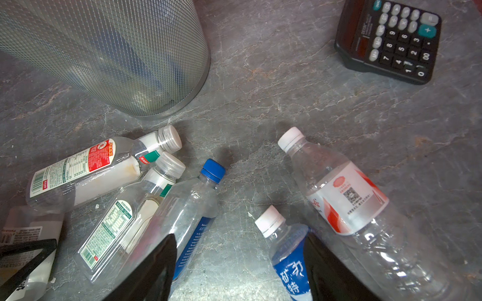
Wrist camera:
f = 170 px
Would moving the gripper left in the camera's view bring it closer to the black calculator?

no

To get the black calculator farther from the gripper, should someone slide it right or left in the camera image?

right

If the gripper pulled the blue-labelled bottle at (186,212) sideways toward itself, which way would the blue-labelled bottle at (186,212) slide, left or right, from the camera's view?

right

